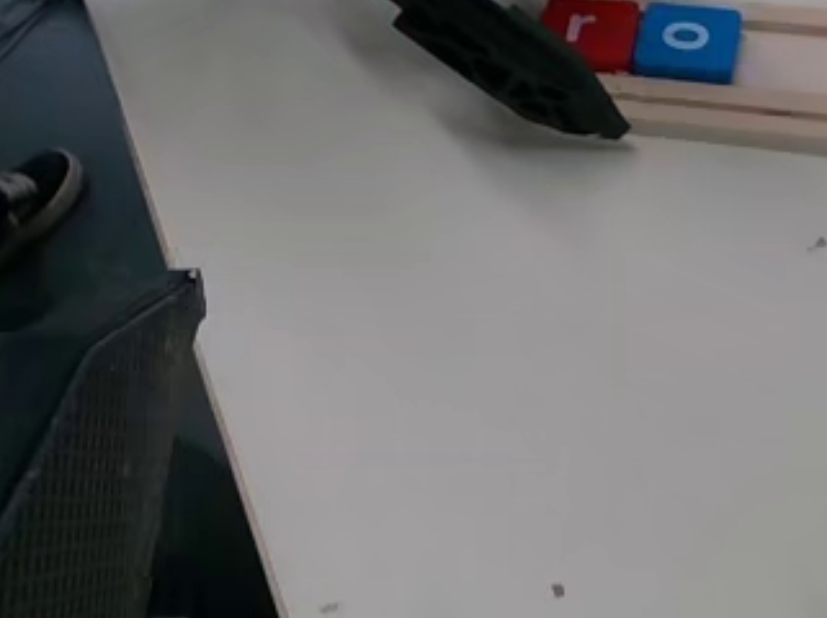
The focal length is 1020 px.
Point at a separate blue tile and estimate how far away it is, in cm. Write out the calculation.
Position in the image: (689, 45)
Endpoints: (639, 37), (739, 48)
Size in the image = √((739 − 639)² + (48 − 37)²) = 101 px
Actual size ≈ 3.0 cm
Depth = focal length × actual size / size in the image = 1020 × 3.0 / 101 = 30.3 cm
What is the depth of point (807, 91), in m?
0.299
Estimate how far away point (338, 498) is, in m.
0.238
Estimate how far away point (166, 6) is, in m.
0.359
